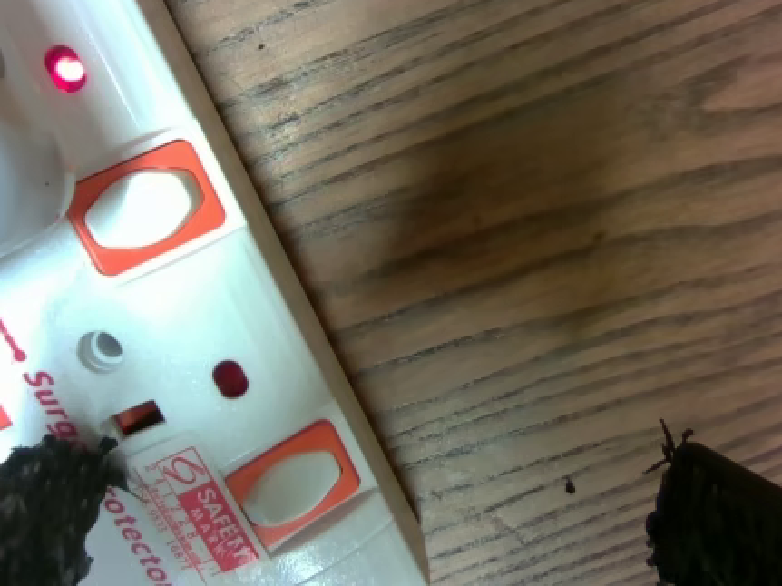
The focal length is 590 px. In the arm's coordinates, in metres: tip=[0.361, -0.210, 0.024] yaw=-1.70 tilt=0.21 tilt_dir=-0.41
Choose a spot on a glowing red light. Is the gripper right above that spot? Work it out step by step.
Glowing red light: pixel (64, 62)
Going straight down, the gripper lands at: (374, 386)
Gap right in the picture ≈ -0.048 m
Gap up in the picture ≈ 0.064 m
Picture right, in the arm's axes = (cos(yaw), sin(yaw)) = (cos(-1.70), sin(-1.70)) = (-0.129, -0.992)
Picture up, in the arm's axes = (-sin(yaw), cos(yaw)) = (0.992, -0.129)
Move = gap right · picture right + gap up · picture up = -0.048 · (-0.129, -0.992) + 0.064 · (0.992, -0.129) = (0.070, 0.039) m
Target = tip + move = (0.361, -0.210) + (0.070, 0.039) = (0.431, -0.171) m
Distance to move = √(0.070² + 0.039²) = 0.080 m
Lined up (within 0.02 m)? 0.080 ≥ 0.02, so no
